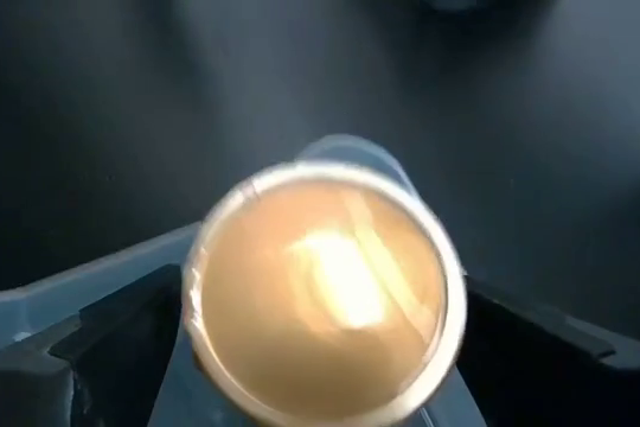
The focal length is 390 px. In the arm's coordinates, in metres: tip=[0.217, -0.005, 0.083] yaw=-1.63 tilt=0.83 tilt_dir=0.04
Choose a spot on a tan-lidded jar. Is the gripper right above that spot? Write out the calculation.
Tan-lidded jar: at (317, 312)
Going straight down, the gripper lands at: (308, 283)
Error right in the image ≈ 0.002 m
Error up in the image ≈ -0.015 m
Image right, in the arm's axes = (cos(yaw), sin(yaw)) = (cos(-1.63), sin(-1.63)) = (-0.059, -0.998)
Image up, in the arm's axes = (-sin(yaw), cos(yaw)) = (0.998, -0.059)
Move = error right × image right + error up × image up = 0.002 × (-0.059, -0.998) + (-0.015) × (0.998, -0.059) = (-0.015, -0.001) m
Target = tip + move = (0.217, -0.005) + (-0.015, -0.001) = (0.202, -0.006) m
Distance to move = √((-0.015)² + (-0.001)²) = 0.015 m
Lined up (within 0.02 m)? 0.015 < 0.02, so yes
